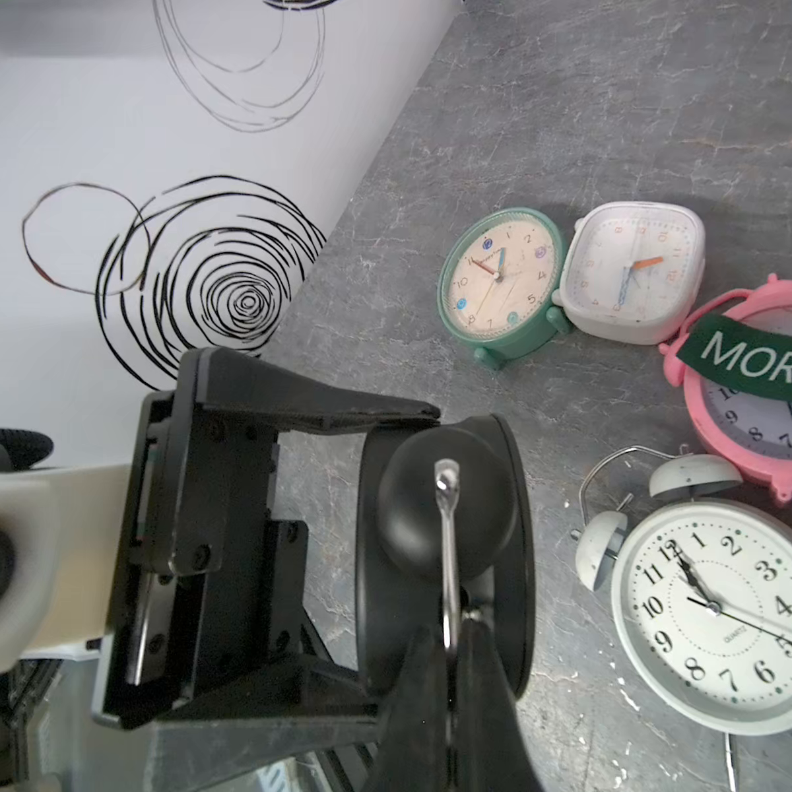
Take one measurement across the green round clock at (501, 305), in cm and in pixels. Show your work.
Real size ~ 13.3 cm
Edge pixels: (500, 211), (503, 364)
Apparent size = sqrt((503 - 500)**2 + (364 - 211)**2) = 153 px
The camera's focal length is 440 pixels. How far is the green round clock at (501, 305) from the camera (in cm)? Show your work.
Distance = focal length * real size / apparent size = 440 * 13.3 / 153 = 38.2 cm
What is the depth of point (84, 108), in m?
0.464
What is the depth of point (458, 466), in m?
0.101
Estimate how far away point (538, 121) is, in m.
0.463
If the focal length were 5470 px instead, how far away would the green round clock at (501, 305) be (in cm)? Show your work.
Distance = focal length * real size / apparent size = 5470 * 13.3 / 153 = 475.5 cm
